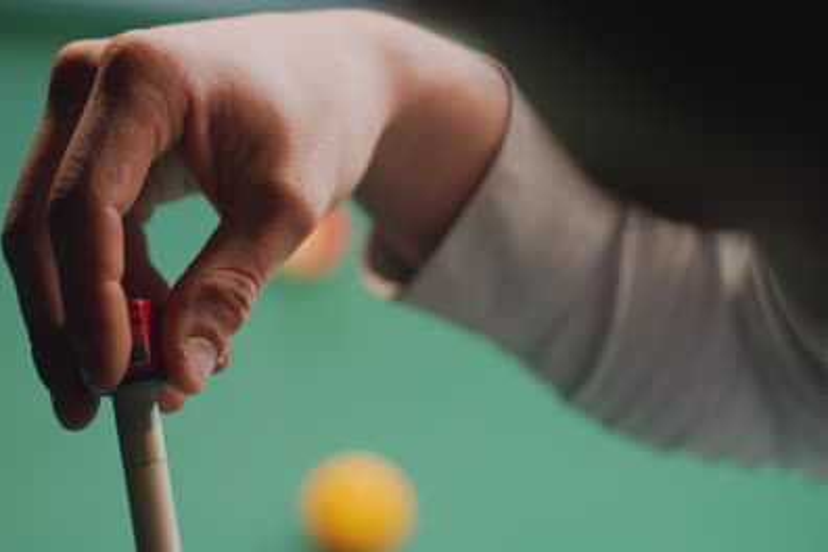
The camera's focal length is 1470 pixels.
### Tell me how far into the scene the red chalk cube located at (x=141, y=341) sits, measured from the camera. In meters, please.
0.388 meters, roughly.

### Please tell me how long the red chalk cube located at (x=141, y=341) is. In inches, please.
Somewhere around 0.8 inches.

